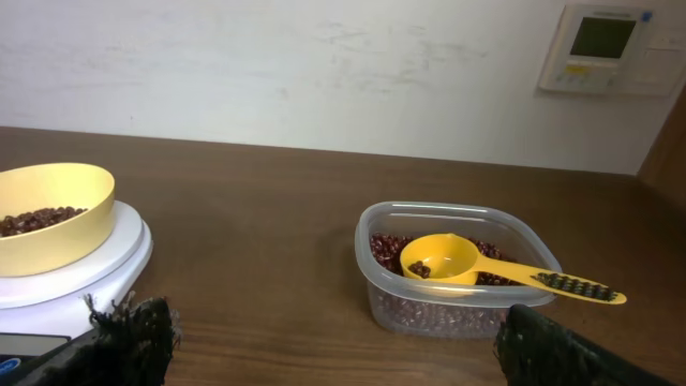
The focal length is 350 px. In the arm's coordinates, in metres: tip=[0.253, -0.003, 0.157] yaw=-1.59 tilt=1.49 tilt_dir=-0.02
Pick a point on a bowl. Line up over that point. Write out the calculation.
Bowl: at (48, 214)
Going straight down, the gripper lands: below the image
Offset right in the image: about -0.263 m
Offset up in the image: about 0.197 m
Image right, in the arm's axes = (cos(yaw), sin(yaw)) = (cos(-1.59), sin(-1.59)) = (-0.019, -1.000)
Image up, in the arm's axes = (-sin(yaw), cos(yaw)) = (1.000, -0.019)
Move = offset right * image right + offset up * image up = -0.263 * (-0.019, -1.000) + 0.197 * (1.000, -0.019) = (0.202, 0.259) m
Target = tip + move = (0.253, -0.003) + (0.202, 0.259) = (0.455, 0.256) m
Distance to move = sqrt(0.202^2 + 0.259^2) = 0.328 m
Lined up to begin with (within 0.02 m)? 0.328 >= 0.02, so no
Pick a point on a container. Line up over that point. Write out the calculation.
Container: at (445, 311)
Going straight down, the gripper lands: below the image
Offset right in the image: about 0.087 m
Offset up in the image: about 0.121 m
Image right, in the arm's axes = (cos(yaw), sin(yaw)) = (cos(-1.59), sin(-1.59)) = (-0.019, -1.000)
Image up, in the arm's axes = (-sin(yaw), cos(yaw)) = (1.000, -0.019)
Move = offset right * image right + offset up * image up = 0.087 * (-0.019, -1.000) + 0.121 * (1.000, -0.019) = (0.119, -0.089) m
Target = tip + move = (0.253, -0.003) + (0.119, -0.089) = (0.372, -0.092) m
Distance to move = sqrt(0.119^2 + (-0.089)^2) = 0.149 m
Lined up to begin with (within 0.02 m)? 0.149 >= 0.02, so no
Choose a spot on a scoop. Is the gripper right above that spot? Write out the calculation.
Scoop: at (483, 263)
Going straight down, the gripper lands: below the image
Offset right in the image: about 0.119 m
Offset up in the image: about 0.147 m
Image right, in the arm's axes = (cos(yaw), sin(yaw)) = (cos(-1.59), sin(-1.59)) = (-0.019, -1.000)
Image up, in the arm's axes = (-sin(yaw), cos(yaw)) = (1.000, -0.019)
Move = offset right * image right + offset up * image up = 0.119 * (-0.019, -1.000) + 0.147 * (1.000, -0.019) = (0.145, -0.122) m
Target = tip + move = (0.253, -0.003) + (0.145, -0.122) = (0.398, -0.125) m
Distance to move = sqrt(0.145^2 + (-0.122)^2) = 0.189 m
Lined up (within 0.02 m)? 0.189 >= 0.02, so no
